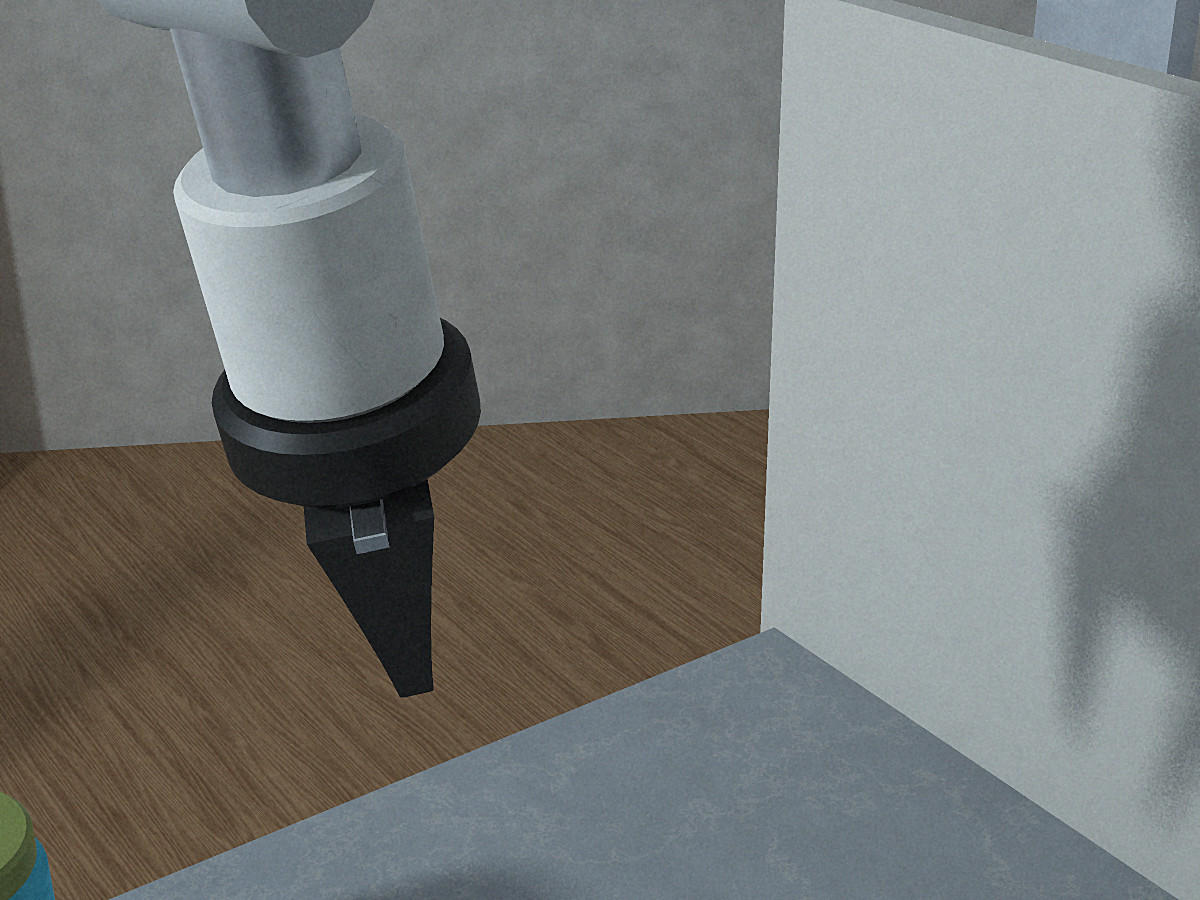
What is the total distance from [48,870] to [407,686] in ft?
0.579

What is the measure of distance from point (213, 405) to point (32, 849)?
21.4 centimetres

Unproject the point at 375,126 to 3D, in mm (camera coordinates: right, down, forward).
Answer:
(-68, -98, 554)

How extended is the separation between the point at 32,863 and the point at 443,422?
26.1cm

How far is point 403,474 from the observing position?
566mm

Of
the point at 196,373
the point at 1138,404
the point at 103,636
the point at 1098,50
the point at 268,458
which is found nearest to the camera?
the point at 268,458

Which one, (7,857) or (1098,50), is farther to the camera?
(1098,50)

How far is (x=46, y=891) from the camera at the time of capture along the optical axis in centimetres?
69.3

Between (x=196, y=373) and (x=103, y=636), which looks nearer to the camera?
(x=103, y=636)

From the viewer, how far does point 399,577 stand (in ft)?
1.935

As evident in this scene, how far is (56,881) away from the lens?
6.481 ft

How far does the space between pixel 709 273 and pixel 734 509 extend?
415 millimetres

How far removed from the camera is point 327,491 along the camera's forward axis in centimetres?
56.4

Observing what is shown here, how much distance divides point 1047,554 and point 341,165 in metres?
0.445

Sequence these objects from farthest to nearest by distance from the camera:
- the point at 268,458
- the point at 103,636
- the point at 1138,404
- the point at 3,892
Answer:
the point at 103,636, the point at 1138,404, the point at 3,892, the point at 268,458

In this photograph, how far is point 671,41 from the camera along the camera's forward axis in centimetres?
272.6

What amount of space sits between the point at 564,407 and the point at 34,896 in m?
2.311

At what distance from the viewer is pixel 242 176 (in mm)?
523

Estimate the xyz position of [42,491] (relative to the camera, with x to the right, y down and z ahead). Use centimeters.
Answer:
(-85.0, 6.3, 278.0)

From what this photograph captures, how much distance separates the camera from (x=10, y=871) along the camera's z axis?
67.0cm

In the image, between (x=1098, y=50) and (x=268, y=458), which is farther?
(x=1098, y=50)

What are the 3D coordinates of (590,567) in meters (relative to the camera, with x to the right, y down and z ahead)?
(-0.013, 0.165, 2.565)

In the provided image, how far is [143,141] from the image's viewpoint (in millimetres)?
2701
